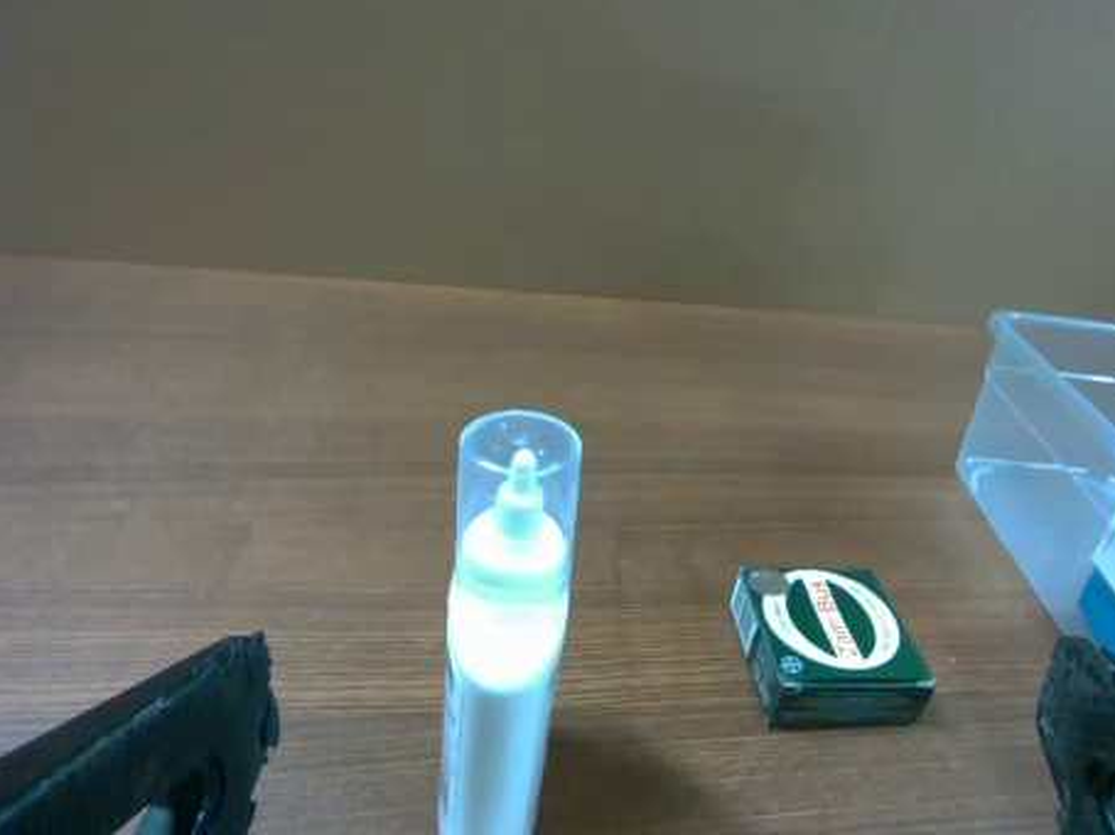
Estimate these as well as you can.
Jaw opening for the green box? approximately 0.068 m
